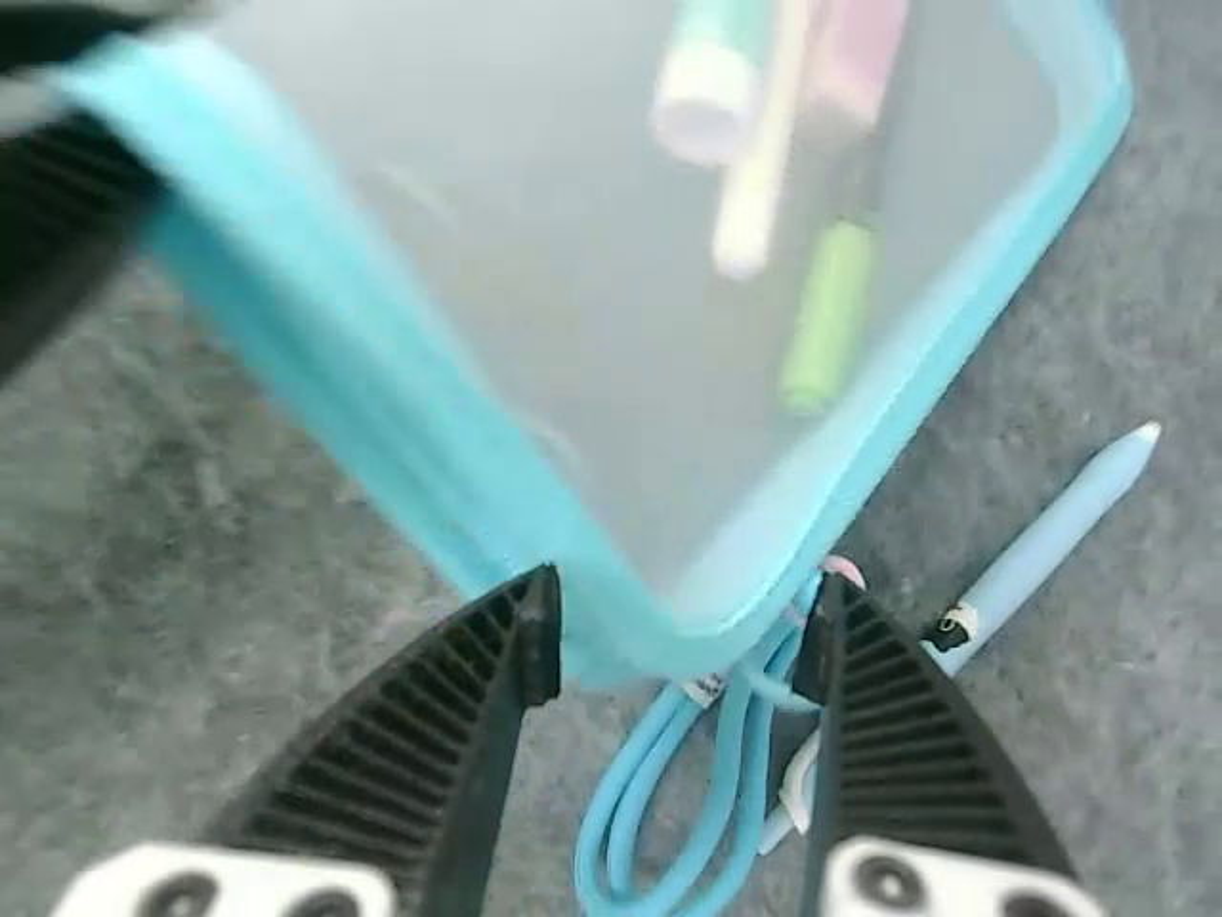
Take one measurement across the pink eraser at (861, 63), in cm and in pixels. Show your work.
Real size ≈ 2.2 cm
Edge pixels: (811, 51), (891, 71)
Apparent size = √((891 − 811)² + (71 − 51)²) = 82 px
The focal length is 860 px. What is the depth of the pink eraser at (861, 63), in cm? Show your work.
Depth = focal length × real size ÷ apparent size = 860 × 2.2 ÷ 82 = 23.1 cm
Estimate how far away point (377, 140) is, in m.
0.173
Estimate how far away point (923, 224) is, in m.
0.217
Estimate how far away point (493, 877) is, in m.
0.197
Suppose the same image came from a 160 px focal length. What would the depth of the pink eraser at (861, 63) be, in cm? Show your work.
Depth = focal length × real size ÷ apparent size = 160 × 2.2 ÷ 82 = 4.3 cm
